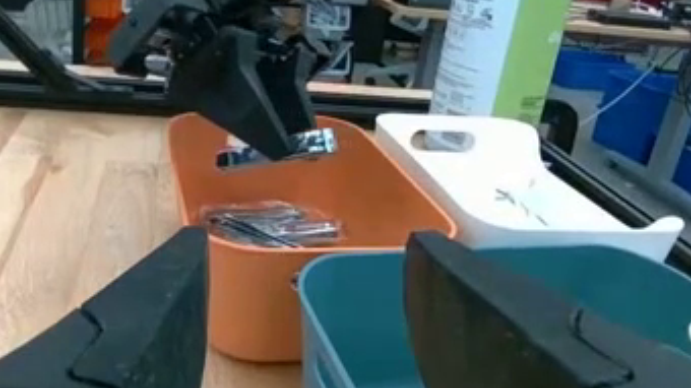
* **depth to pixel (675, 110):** 312cm
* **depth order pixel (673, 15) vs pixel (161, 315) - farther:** pixel (673, 15)
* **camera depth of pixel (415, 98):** 84cm
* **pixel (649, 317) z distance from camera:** 38cm
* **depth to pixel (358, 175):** 53cm
